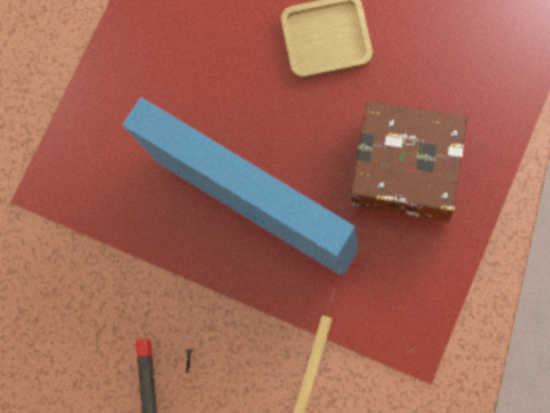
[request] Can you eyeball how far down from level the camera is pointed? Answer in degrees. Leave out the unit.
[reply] 80
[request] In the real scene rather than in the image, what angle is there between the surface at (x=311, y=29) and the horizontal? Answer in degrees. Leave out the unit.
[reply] 0
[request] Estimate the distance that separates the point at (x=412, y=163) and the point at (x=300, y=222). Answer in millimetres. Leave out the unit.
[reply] 141
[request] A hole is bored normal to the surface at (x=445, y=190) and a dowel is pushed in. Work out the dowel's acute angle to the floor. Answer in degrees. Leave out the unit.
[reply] 90
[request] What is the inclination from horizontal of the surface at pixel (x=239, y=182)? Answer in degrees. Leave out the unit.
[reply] 1
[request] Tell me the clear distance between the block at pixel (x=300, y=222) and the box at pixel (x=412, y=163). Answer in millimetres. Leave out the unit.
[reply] 31
